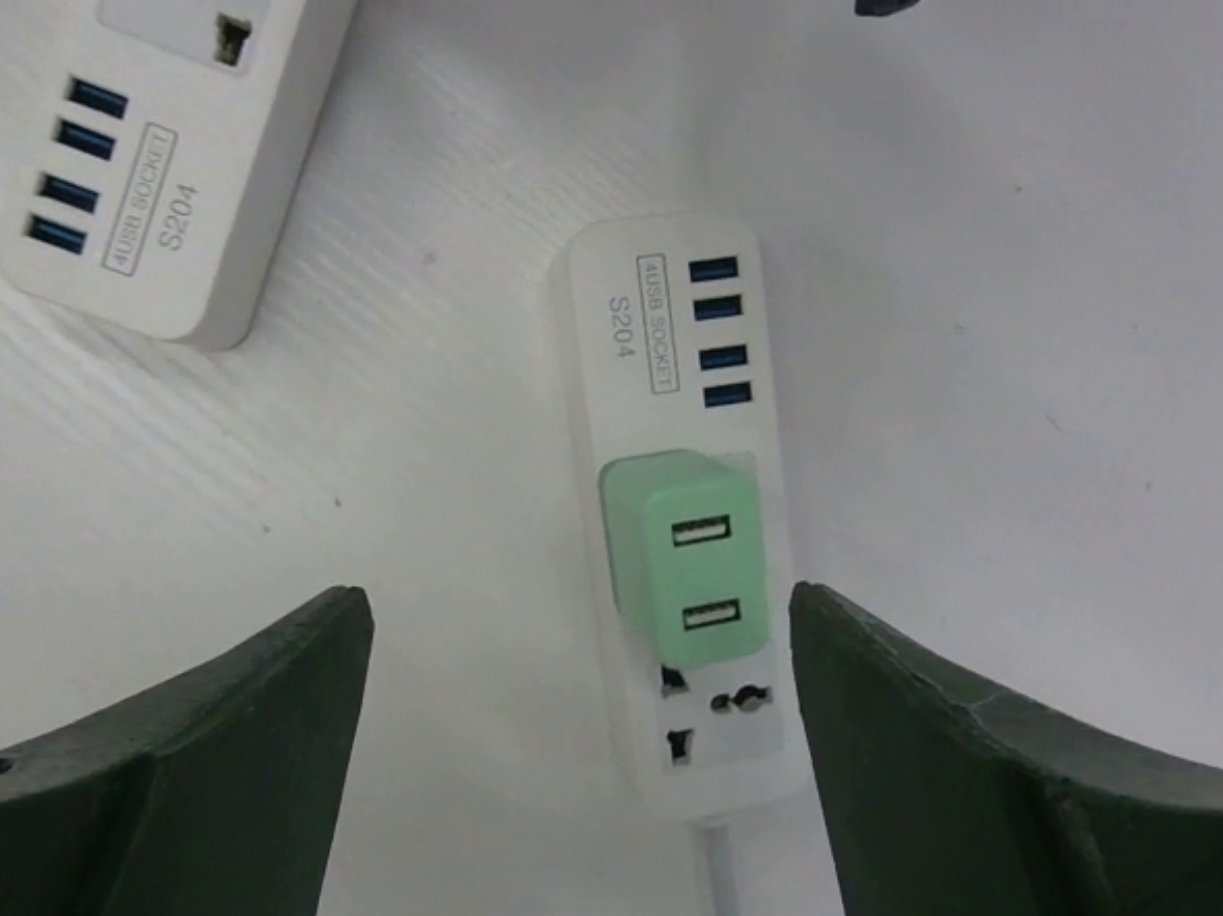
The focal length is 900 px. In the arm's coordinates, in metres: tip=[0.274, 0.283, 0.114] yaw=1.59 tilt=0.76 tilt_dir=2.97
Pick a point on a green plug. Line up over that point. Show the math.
Green plug: at (676, 498)
Spot straight below the gripper: (512, 505)
Offset right in the picture ≈ 0.026 m
Offset up in the picture ≈ 0.012 m
Picture right, in the arm's axes = (cos(yaw), sin(yaw)) = (cos(1.59), sin(1.59)) = (-0.019, 1.000)
Picture up, in the arm's axes = (-sin(yaw), cos(yaw)) = (-1.000, -0.019)
Move = offset right · picture right + offset up · picture up = 0.026 · (-0.019, 1.000) + 0.012 · (-1.000, -0.019) = (-0.012, 0.026) m
Goal = tip + move = (0.274, 0.283) + (-0.012, 0.026) = (0.262, 0.309) m
Distance to move = √((-0.012)² + 0.026²) = 0.029 m
Lined up before the move (within 0.02 m)? 0.029 ≥ 0.02, so no
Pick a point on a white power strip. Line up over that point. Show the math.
White power strip: at (164, 154)
Spot straight below the gripper: (512, 505)
Offset right in the picture ≈ -0.079 m
Offset up in the picture ≈ 0.086 m
Picture right, in the arm's axes = (cos(yaw), sin(yaw)) = (cos(1.59), sin(1.59)) = (-0.019, 1.000)
Picture up, in the arm's axes = (-sin(yaw), cos(yaw)) = (-1.000, -0.019)
Move = offset right · picture right + offset up · picture up = -0.079 · (-0.019, 1.000) + 0.086 · (-1.000, -0.019) = (-0.084, -0.081) m
Goal = tip + move = (0.274, 0.283) + (-0.084, -0.081) = (0.190, 0.202) m
Distance to move = √((-0.084)² + (-0.081)²) = 0.117 m
Lined up before the move (within 0.02 m)? 0.117 ≥ 0.02, so no
